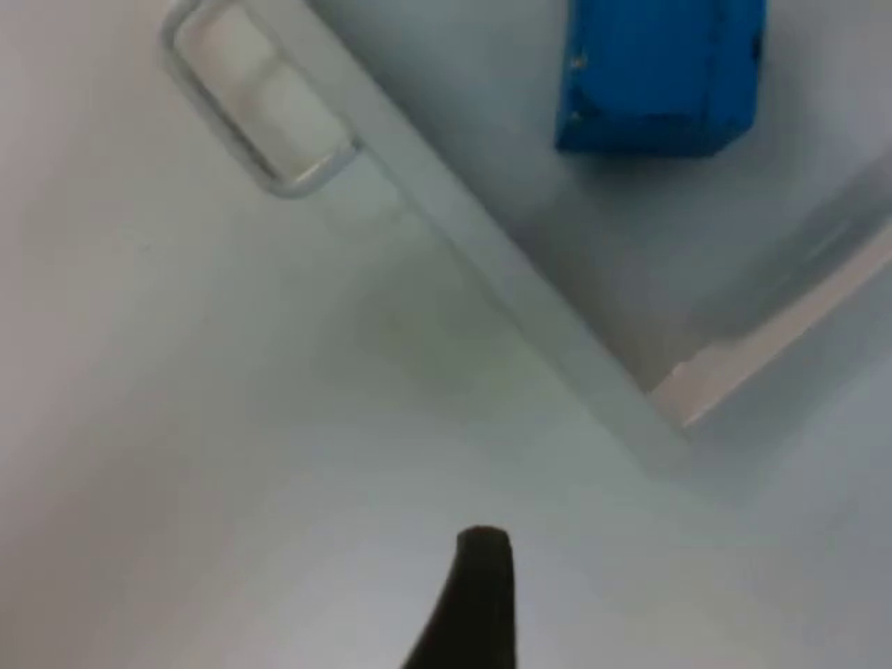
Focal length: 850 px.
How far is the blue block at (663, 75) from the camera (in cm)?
21.2
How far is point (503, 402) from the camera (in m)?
0.278
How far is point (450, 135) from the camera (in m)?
0.279
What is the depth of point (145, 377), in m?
0.274
